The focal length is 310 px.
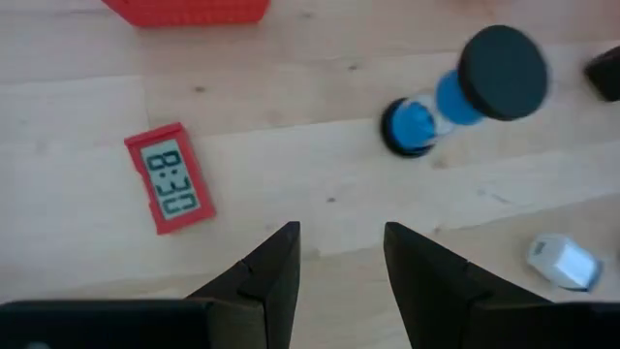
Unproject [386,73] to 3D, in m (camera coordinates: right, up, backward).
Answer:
(0.057, 0.082, -0.245)

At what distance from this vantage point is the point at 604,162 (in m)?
0.28

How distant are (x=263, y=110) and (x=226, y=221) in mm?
80

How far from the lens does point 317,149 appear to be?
224 mm

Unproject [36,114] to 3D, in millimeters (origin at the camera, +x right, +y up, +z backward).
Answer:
(-167, 38, -188)

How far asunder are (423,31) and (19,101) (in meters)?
0.29

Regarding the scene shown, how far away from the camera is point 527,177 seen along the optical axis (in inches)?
10.25

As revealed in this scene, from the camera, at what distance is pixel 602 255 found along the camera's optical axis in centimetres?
26.6

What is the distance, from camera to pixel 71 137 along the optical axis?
0.19m

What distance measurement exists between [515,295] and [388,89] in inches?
8.10

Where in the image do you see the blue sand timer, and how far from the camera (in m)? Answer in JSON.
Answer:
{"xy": [455, 97], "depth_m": 0.156}

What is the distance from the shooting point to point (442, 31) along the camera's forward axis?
0.856 feet

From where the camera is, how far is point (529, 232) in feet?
0.83

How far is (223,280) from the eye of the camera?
6.6 centimetres

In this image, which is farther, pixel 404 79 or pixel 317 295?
pixel 404 79

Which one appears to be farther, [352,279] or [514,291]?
[352,279]

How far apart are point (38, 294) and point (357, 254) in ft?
0.63
